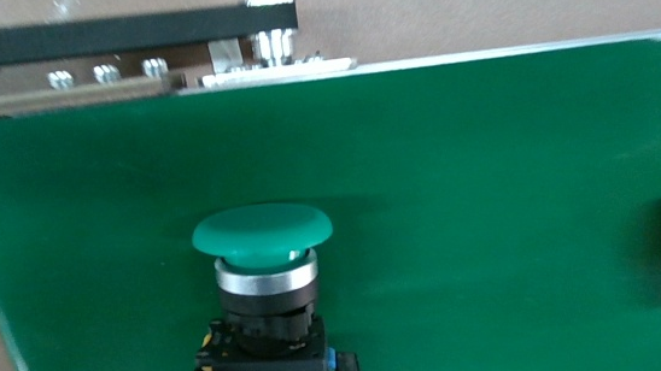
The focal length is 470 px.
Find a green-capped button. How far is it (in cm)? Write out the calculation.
Position in the image: (255, 236)
Edges: (193, 236), (328, 236)
Span in the image = 328 - 193 = 135 px
Real span ≈ 3.9 cm
Depth = focal length · real span / span in the image = 470 · 3.9 / 135 = 13.6 cm
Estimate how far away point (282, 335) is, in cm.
13.2
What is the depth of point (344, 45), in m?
0.204
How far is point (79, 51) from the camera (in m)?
0.143
